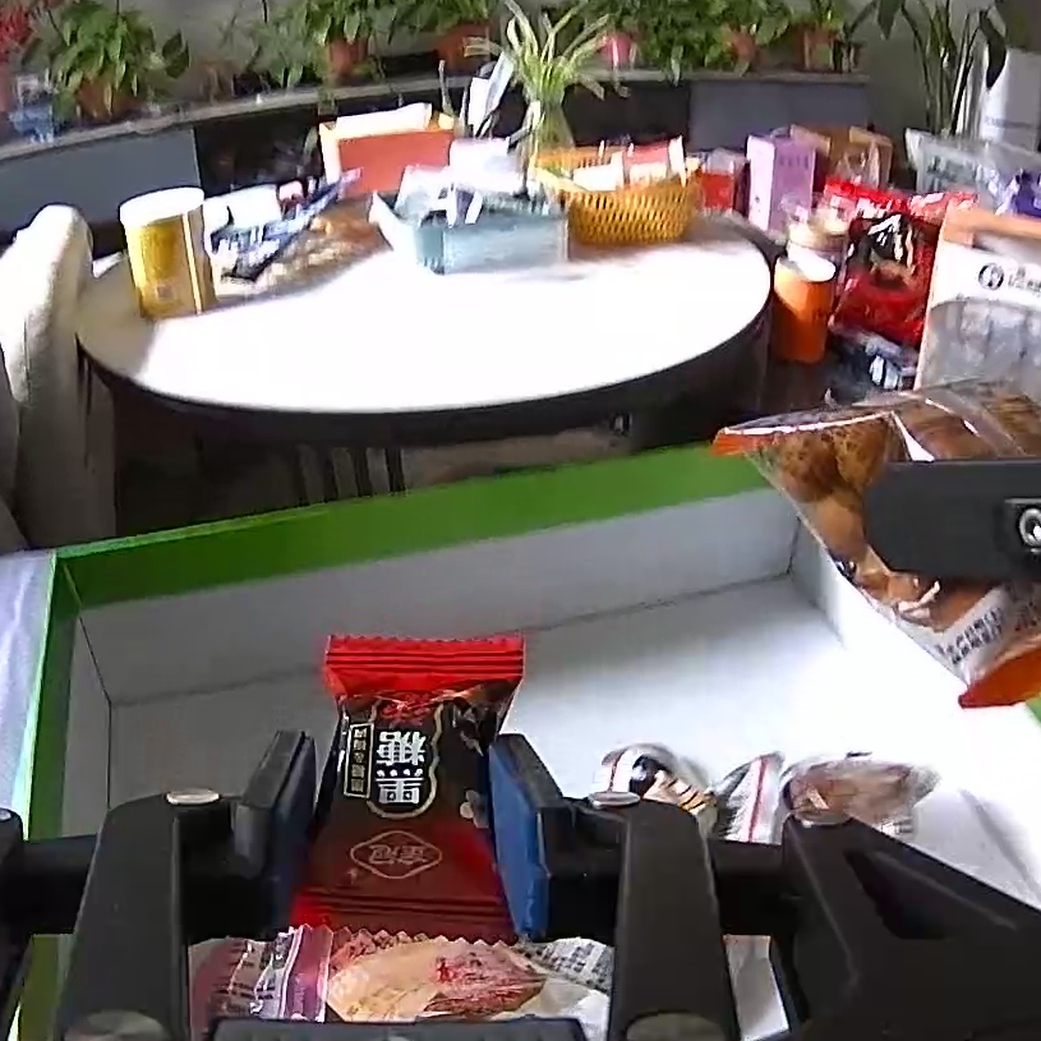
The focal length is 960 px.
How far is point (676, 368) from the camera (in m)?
0.764
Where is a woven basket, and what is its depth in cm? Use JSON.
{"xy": [630, 197], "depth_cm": 98.6}
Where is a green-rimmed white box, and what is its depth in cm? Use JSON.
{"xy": [394, 523], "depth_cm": 31.4}
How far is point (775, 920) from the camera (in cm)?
8.5
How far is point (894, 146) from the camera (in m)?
2.658
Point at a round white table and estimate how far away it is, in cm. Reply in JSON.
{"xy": [419, 331], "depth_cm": 84.6}
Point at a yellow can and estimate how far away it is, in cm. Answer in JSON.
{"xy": [166, 250], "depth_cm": 90.3}
